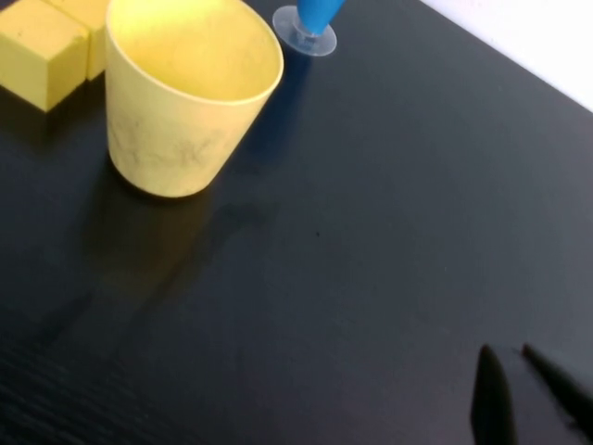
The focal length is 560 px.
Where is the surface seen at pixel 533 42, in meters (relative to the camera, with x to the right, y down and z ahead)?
(0.248, -0.190, 0.575)

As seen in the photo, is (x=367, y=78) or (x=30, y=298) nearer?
(x=30, y=298)

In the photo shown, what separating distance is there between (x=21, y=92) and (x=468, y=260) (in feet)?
1.020

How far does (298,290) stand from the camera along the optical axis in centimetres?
33.3

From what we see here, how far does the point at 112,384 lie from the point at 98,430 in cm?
2.1

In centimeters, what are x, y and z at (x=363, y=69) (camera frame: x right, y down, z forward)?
(6.3, -13.5, 47.7)

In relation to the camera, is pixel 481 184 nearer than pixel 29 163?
No

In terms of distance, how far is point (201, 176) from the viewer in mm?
318

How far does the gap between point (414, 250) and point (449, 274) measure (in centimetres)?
3.0

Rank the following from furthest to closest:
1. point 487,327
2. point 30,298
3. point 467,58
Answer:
point 467,58
point 487,327
point 30,298

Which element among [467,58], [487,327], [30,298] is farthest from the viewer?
[467,58]

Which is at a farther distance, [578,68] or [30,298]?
[578,68]

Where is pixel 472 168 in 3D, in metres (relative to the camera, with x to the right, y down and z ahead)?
(0.151, -0.050, 0.463)

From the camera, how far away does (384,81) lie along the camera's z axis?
0.480 metres

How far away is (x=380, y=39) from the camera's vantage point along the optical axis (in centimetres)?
51.2

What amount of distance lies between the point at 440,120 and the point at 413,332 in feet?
0.697

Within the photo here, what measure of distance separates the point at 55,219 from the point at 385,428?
0.689 ft

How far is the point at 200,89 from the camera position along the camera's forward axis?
1.084 feet

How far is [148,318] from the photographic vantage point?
28.7 centimetres

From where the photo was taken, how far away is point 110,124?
0.300 metres

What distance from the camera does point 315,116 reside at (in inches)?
16.61

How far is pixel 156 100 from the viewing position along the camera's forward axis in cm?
25.3
